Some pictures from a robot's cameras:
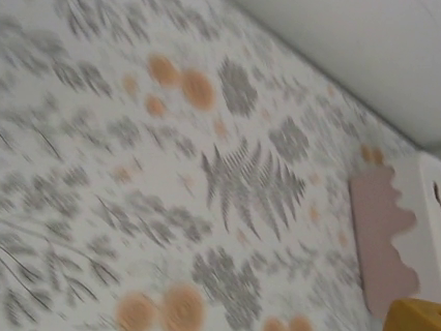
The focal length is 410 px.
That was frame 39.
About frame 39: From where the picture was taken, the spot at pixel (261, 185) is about 40.8 centimetres away.
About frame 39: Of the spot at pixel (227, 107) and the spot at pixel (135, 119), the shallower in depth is the spot at pixel (135, 119).
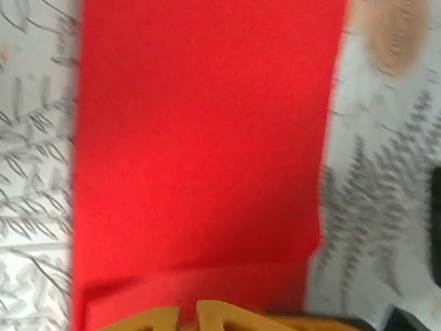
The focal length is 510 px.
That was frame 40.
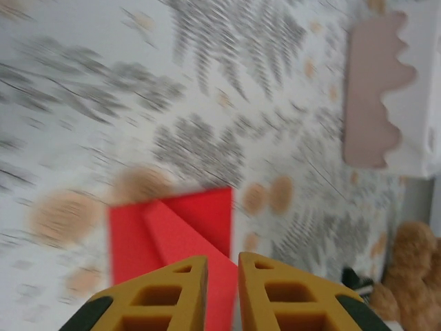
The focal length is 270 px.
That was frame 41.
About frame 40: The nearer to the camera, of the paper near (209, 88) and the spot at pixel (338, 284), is the paper near (209, 88).
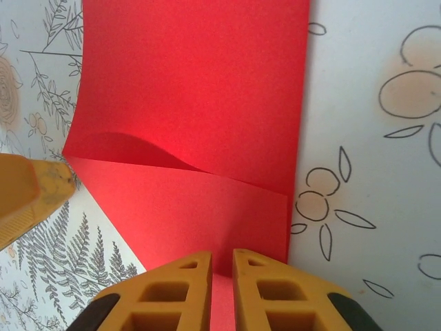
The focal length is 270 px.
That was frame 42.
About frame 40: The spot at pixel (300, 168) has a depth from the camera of 17.6 centimetres.
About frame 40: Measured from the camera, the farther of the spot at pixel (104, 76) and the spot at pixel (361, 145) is the spot at pixel (361, 145).
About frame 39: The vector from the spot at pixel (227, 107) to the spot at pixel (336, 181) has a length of 19.5 centimetres.
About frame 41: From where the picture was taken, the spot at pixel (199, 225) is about 19.6 centimetres away.
